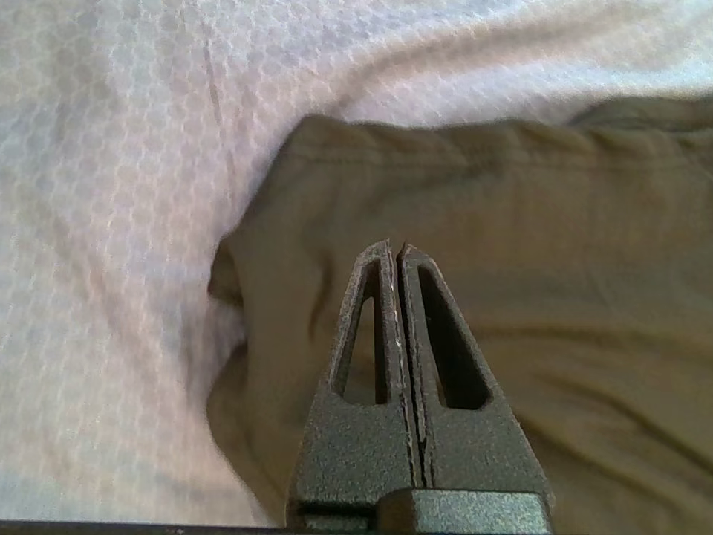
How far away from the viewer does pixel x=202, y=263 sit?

Approx. 192 mm

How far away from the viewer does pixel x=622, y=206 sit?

Approx. 235 mm

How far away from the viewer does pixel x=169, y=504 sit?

Approx. 188 mm

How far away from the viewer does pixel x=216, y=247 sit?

Approx. 193 mm

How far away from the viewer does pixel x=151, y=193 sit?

Approx. 187 mm

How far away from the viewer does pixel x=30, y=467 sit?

Approx. 181 mm

